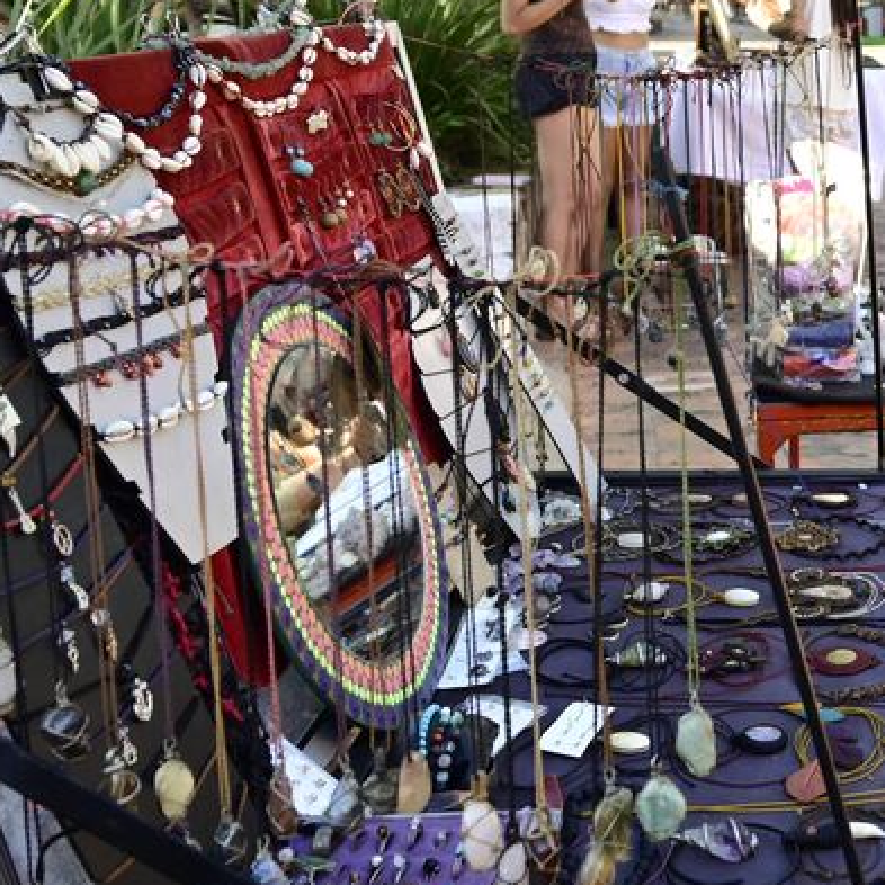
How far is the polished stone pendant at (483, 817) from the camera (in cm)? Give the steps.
Edge pixels: (483, 775), (483, 871)
True size ≈ 10.0 cm
Apparent size = 871 - 775 = 96 px
Focal length ≈ 1580 px
Depth = focal length × true size / apparent size = 1580 × 10.0 / 96 = 164.6 cm
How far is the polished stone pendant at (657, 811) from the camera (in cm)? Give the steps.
Edge pixels: (660, 773), (660, 842)
True size ≈ 7.5 cm
Apparent size = 842 - 773 = 69 px
Depth = focal length × true size / apparent size = 1580 × 7.5 / 69 = 171.7 cm
